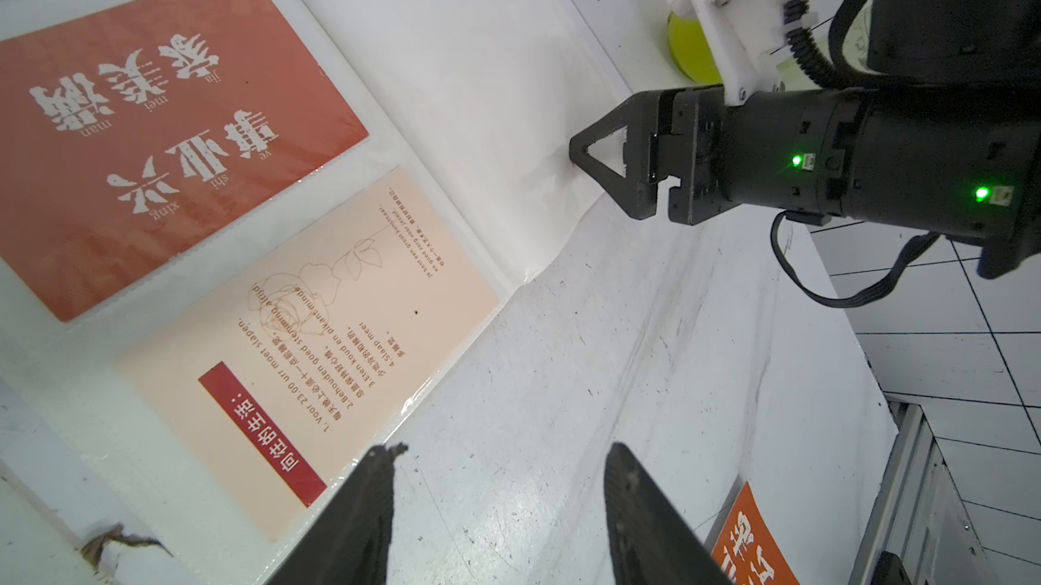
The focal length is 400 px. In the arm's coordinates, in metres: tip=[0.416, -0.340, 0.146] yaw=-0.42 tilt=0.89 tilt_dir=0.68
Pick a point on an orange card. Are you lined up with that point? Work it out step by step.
Orange card: at (103, 134)
Spot straight below the gripper: (366, 412)
Offset right in the picture ≈ -0.119 m
Offset up in the picture ≈ 0.108 m
Picture right, in the arm's axes = (cos(yaw), sin(yaw)) = (cos(-0.42), sin(-0.42)) = (0.913, -0.408)
Picture up, in the arm's axes = (-sin(yaw), cos(yaw)) = (0.408, 0.913)
Move = offset right * picture right + offset up * picture up = -0.119 * (0.913, -0.408) + 0.108 * (0.408, 0.913) = (-0.065, 0.147) m
Goal = tip + move = (0.416, -0.340) + (-0.065, 0.147) = (0.351, -0.193) m
Distance to move = sqrt((-0.065)^2 + 0.147^2) = 0.161 m
Lined up (within 0.02 m)? 0.161 >= 0.02, so no
